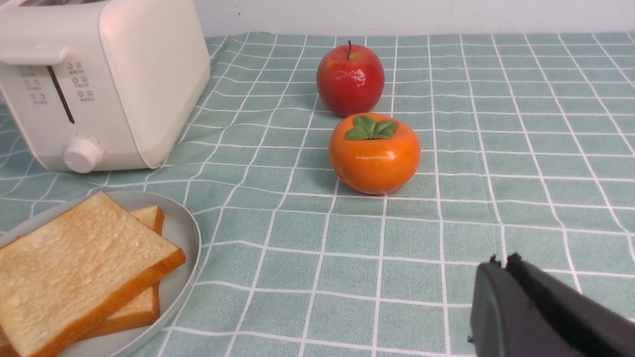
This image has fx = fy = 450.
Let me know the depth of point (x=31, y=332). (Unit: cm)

Roughly 28.6 centimeters from the viewpoint.

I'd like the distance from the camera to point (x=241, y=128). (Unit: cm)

That's 53.4 centimeters.

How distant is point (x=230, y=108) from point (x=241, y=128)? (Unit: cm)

5.6 centimeters or so.

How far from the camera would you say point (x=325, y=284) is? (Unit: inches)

Estimated at 13.5 inches.

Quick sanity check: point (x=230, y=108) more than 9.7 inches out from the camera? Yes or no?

yes

